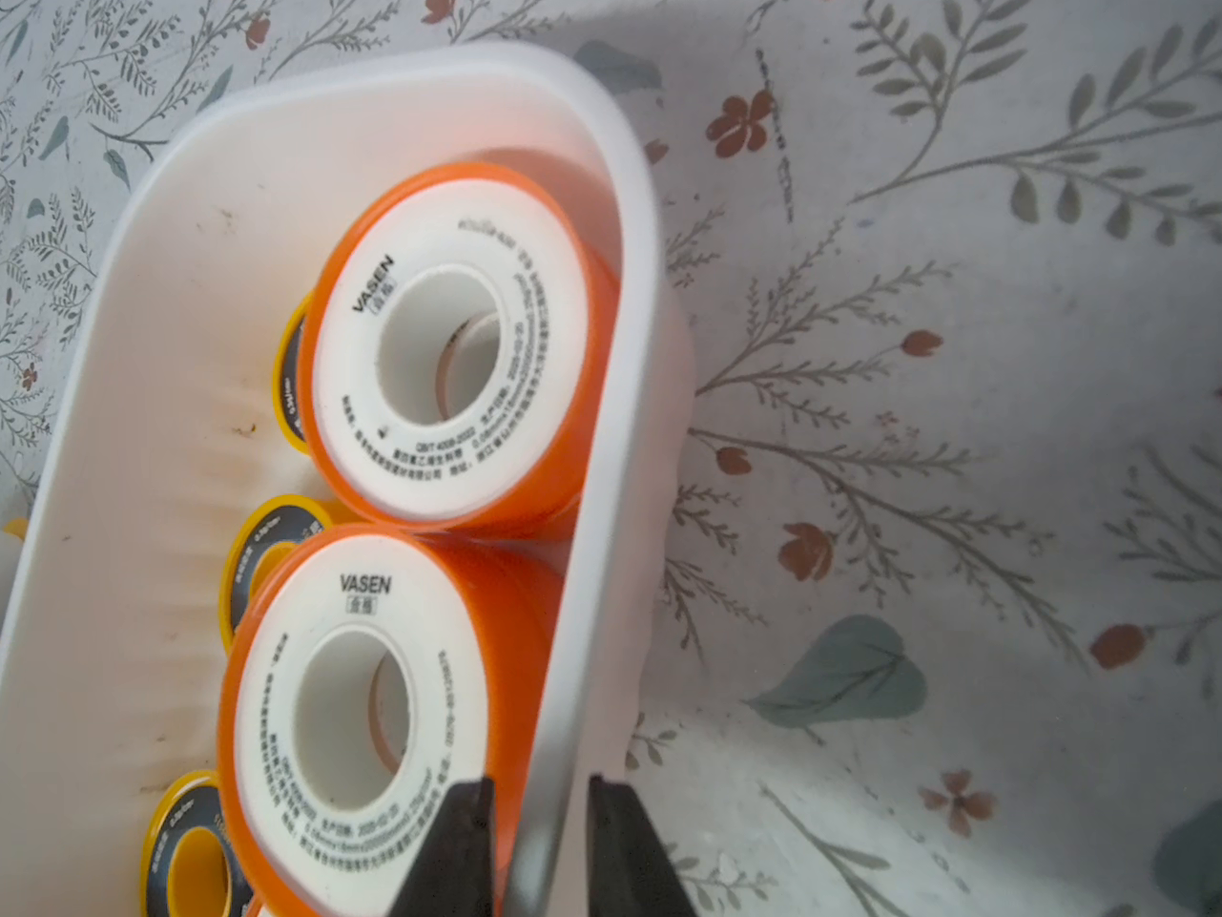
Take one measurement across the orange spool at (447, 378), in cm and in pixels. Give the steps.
Physical span ≈ 7.0 cm
Edge pixels: (419, 529), (489, 164)
Span in pixels = √((489 - 419)² + (529 - 164)²) = 372 px
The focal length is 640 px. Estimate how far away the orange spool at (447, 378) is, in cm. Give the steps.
Distance from the camera = focal length · physical span / span in pixels = 640 · 7.0 / 372 = 12.0 cm
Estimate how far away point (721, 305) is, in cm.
15.8
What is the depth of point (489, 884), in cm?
7.9
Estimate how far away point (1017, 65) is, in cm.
13.4
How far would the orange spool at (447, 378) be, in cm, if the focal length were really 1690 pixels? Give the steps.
Distance from the camera = focal length · physical span / span in pixels = 1690 · 7.0 / 372 = 31.8 cm
